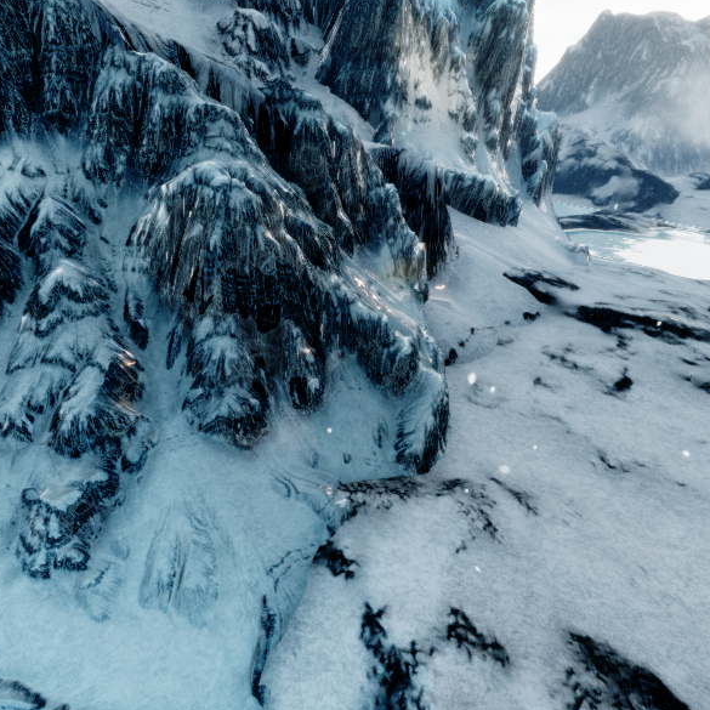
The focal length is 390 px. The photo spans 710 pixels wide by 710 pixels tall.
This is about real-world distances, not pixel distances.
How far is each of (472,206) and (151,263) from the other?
12.0 m

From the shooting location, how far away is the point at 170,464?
12.0ft

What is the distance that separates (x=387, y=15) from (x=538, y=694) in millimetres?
17984

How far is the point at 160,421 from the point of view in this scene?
3818 mm

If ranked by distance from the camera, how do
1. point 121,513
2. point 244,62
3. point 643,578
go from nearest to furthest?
1. point 121,513
2. point 643,578
3. point 244,62

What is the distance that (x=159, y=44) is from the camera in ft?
18.2

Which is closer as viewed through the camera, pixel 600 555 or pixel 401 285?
pixel 600 555

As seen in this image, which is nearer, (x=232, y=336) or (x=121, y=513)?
(x=121, y=513)

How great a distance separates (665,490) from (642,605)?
2006mm

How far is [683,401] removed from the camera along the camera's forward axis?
23.3ft

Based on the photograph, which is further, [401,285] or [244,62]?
[244,62]

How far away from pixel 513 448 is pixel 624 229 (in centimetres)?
2895

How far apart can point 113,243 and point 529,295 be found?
382 inches

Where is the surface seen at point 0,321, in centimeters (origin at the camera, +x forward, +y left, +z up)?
(367, 340, 33)

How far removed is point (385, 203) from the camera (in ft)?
24.9

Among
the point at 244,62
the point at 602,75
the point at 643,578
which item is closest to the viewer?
the point at 643,578

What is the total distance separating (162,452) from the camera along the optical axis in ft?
12.1

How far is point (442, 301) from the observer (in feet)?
29.3

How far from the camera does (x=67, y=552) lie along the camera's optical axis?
2941 millimetres

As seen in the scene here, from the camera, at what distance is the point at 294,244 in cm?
480

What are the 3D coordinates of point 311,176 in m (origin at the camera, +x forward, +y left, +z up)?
(6.41, 0.74, 3.00)

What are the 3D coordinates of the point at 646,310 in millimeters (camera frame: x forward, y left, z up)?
(9973, -7425, 1158)

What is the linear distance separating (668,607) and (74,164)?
798 centimetres
